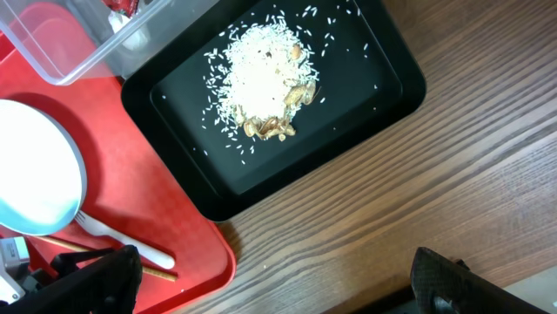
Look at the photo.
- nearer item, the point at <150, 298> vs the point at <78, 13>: The point at <78, 13>
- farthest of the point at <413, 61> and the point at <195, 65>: The point at <195, 65>
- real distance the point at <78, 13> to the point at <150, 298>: 15.2 in
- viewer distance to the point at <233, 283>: 15.3 in
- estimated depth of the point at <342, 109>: 12.1 in
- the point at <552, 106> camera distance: 11.1 in
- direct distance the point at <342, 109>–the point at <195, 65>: 6.7 in
